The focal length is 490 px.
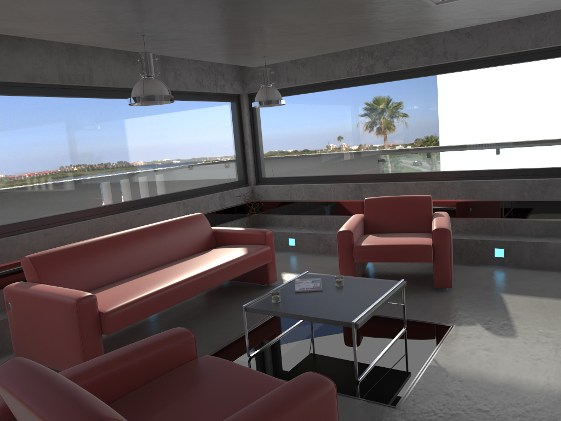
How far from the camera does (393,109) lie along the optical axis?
6.71 meters

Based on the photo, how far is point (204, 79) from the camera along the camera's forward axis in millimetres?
7015

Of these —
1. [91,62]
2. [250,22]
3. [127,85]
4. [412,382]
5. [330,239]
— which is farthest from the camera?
[330,239]

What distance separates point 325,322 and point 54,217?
3.36 meters

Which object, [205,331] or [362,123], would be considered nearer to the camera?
[205,331]

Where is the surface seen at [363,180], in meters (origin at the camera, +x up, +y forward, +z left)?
(0.43, 7.05, -1.20)

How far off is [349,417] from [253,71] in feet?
19.3

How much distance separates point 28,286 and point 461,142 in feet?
17.1

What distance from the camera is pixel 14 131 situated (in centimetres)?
489

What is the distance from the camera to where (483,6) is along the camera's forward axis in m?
4.09

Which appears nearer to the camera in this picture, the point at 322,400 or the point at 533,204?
the point at 322,400

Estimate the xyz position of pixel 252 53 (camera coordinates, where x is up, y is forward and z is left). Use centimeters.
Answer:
(173, 537, 31)

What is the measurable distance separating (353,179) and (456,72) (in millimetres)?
1996

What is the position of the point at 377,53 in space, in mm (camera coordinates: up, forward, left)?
(2105, 6516, -1297)

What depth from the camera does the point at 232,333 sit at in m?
4.36

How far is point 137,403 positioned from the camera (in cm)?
231

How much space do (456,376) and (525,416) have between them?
1.83 ft

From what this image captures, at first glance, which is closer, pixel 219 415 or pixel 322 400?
pixel 322 400

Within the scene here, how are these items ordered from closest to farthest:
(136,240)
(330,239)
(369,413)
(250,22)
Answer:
(369,413) → (250,22) → (136,240) → (330,239)

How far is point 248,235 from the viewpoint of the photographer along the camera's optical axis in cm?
564

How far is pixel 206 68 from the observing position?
7.05 m

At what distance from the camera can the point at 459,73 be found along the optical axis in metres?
6.18

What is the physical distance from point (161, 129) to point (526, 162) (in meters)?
4.67
